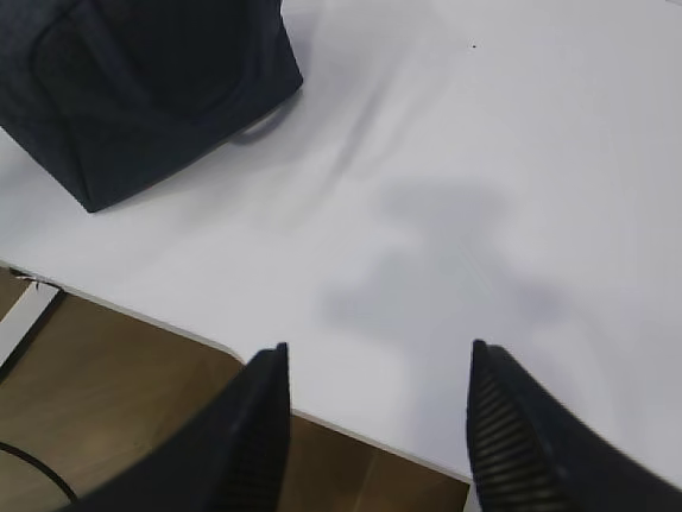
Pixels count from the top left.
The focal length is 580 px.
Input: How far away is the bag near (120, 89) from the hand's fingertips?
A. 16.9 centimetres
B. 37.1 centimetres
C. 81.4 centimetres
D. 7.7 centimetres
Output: B
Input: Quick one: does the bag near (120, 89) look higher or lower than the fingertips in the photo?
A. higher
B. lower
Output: A
